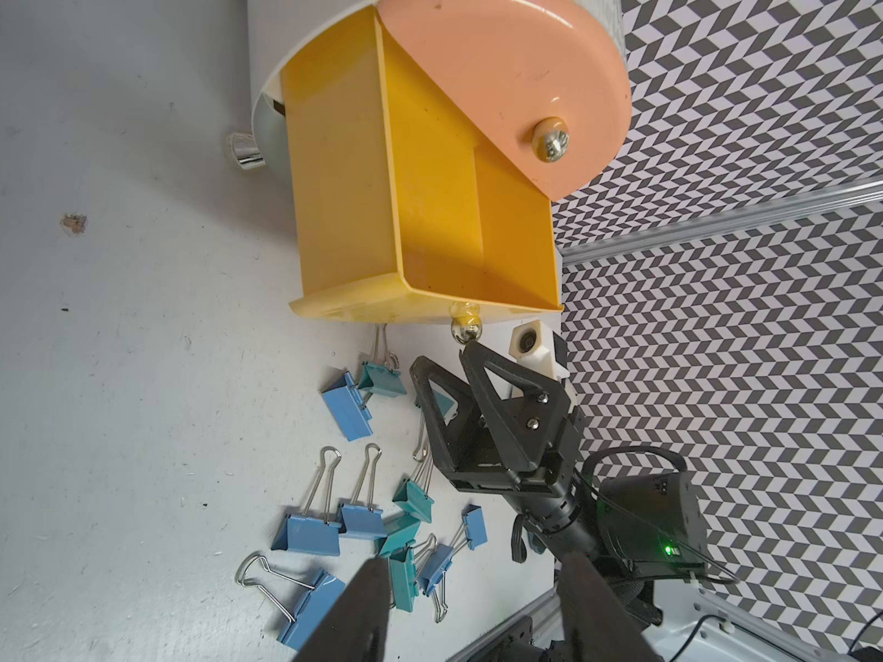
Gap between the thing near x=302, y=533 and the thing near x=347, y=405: 2.4 cm
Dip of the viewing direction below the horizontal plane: 35°
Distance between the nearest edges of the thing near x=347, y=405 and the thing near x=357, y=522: 3.0 cm
